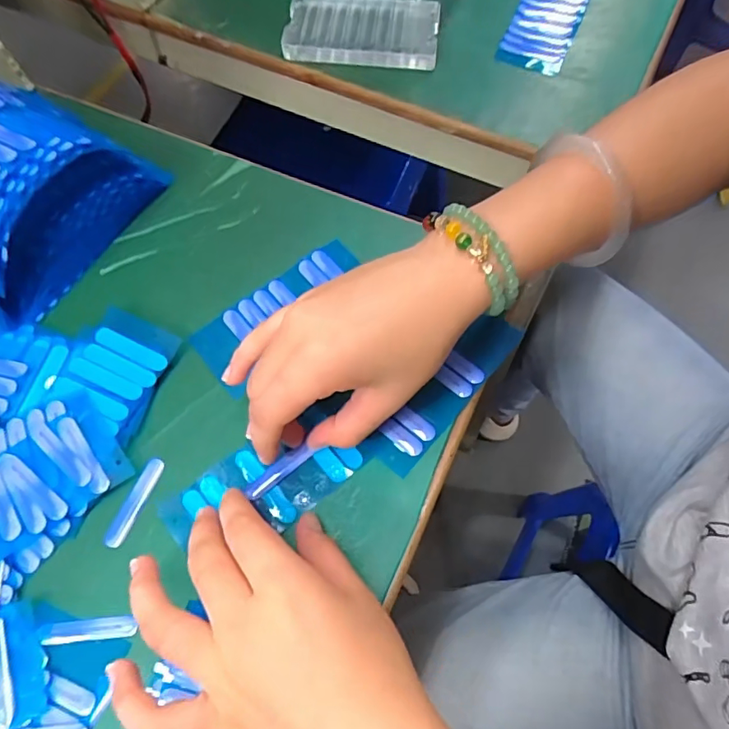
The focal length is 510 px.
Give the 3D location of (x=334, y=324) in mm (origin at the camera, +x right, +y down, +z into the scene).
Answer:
(-12, -17, 235)

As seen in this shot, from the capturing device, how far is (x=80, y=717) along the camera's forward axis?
251 mm

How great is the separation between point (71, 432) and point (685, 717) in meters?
0.45

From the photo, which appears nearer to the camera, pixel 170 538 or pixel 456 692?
pixel 170 538

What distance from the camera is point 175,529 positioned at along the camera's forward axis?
0.933ft

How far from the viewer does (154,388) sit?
1.051ft

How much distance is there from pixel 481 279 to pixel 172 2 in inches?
16.45

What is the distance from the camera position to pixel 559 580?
0.48 meters

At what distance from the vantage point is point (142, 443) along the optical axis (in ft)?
1.01

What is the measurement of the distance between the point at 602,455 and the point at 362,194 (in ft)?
1.64

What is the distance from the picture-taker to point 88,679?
259mm

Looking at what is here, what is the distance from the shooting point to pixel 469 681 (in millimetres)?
412

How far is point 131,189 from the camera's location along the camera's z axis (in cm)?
37.3

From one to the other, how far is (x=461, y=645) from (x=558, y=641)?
0.277ft

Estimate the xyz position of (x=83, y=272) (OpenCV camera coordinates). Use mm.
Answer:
(-183, -58, 364)

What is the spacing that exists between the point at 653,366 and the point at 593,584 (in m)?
0.23

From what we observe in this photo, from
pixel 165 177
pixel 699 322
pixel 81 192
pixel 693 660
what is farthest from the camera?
pixel 699 322

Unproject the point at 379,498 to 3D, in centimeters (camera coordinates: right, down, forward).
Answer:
(1.0, 7.6, 28.4)

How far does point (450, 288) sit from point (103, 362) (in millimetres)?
219

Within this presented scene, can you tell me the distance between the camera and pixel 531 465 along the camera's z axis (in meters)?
1.17

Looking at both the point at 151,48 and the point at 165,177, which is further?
the point at 151,48

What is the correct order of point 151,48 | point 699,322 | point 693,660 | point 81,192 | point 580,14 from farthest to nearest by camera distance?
1. point 699,322
2. point 151,48
3. point 580,14
4. point 81,192
5. point 693,660

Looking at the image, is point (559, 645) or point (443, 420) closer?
point (443, 420)
